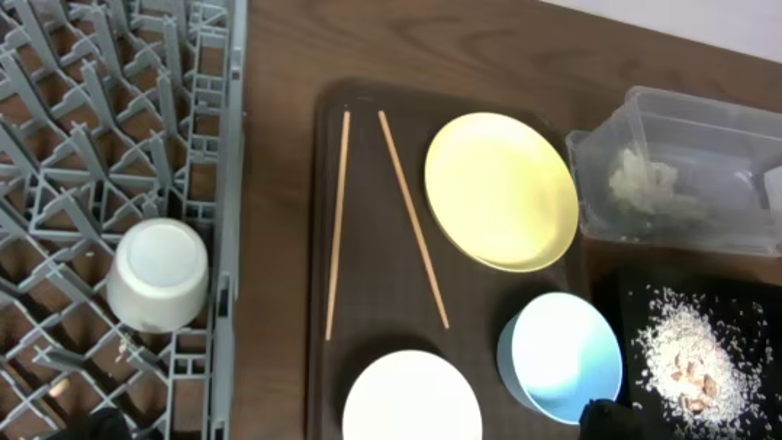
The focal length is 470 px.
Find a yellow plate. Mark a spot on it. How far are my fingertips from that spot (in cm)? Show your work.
Where the fingertips would meet: at (344, 429), depth: about 9.5 cm
Yellow plate: at (501, 195), depth: about 52.0 cm
Forward = object depth - fingertip depth = 52.0 - 9.5 = 42.5 cm
Right of the fingertips: about 16.9 cm
Down from the fingertips: about -10.8 cm
Total distance = sqrt(forward^2 + right^2 + down^2) = sqrt(42.5^2 + 16.9^2 + (-10.8)^2) = 47.0 cm
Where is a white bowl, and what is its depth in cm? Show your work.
Pixel: (157, 280)
Edge pixels: (109, 275), (206, 275)
Apparent size = 206 - 109 = 97 px
Real size: about 6.2 cm
Distance from the camera = focal length * real size / apparent size = 470 * 6.2 / 97 = 30.0 cm
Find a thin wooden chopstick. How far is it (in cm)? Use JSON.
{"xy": [382, 116], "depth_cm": 50.9}
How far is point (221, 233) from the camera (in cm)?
33.7
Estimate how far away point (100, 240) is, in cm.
38.3
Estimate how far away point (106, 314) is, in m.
0.373
